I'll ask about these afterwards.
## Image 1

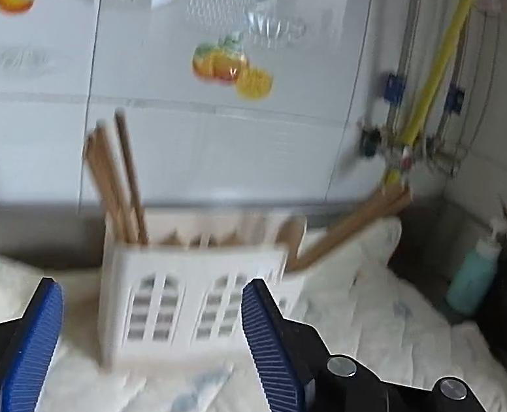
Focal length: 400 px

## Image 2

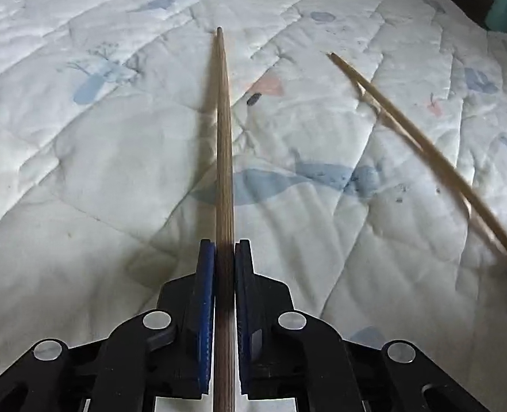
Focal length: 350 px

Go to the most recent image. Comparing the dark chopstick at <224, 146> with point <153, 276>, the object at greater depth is the dark chopstick at <224, 146>.
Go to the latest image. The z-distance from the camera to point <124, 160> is 0.15 metres.
